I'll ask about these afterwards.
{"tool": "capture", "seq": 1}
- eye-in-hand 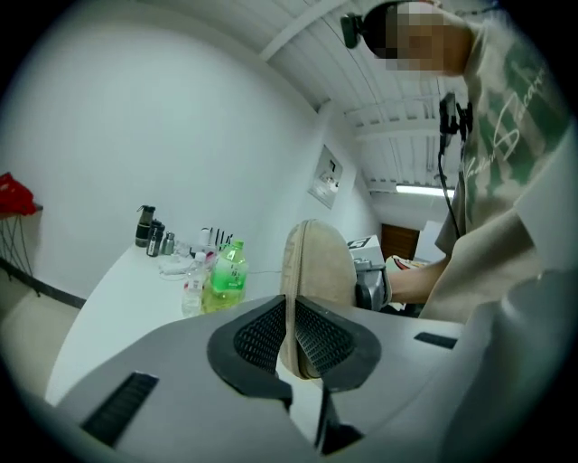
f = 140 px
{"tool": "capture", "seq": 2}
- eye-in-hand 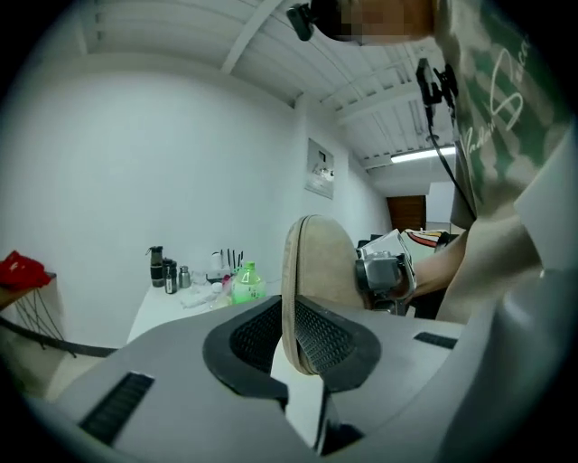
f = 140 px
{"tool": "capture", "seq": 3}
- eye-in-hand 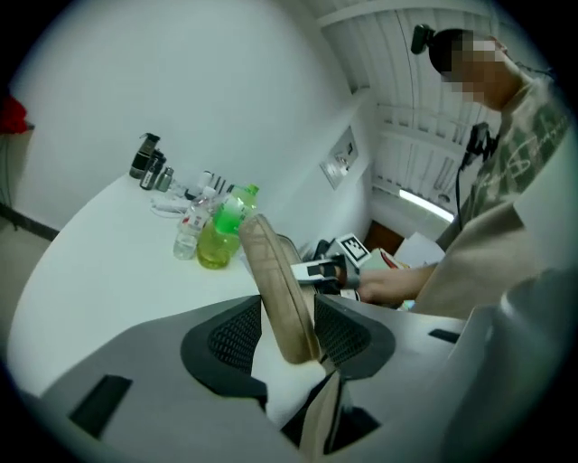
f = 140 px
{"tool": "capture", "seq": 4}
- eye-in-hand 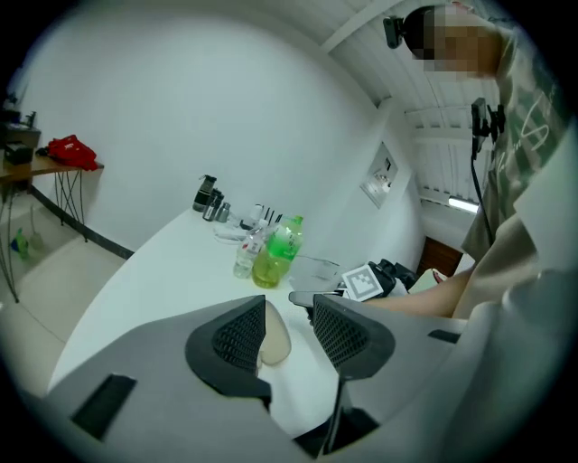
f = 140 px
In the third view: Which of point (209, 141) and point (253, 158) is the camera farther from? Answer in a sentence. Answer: Of the pair point (209, 141) and point (253, 158), the one farther out is point (253, 158).
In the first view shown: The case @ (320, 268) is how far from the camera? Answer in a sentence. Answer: The case @ (320, 268) has a depth from the camera of 11.5 cm.
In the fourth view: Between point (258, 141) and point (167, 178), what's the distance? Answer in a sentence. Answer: Going straight from point (258, 141) to point (167, 178) covers 75.7 cm.
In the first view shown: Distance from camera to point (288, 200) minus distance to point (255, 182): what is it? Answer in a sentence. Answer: Compared with point (255, 182), point (288, 200) is farther from the lens by 19.9 cm.
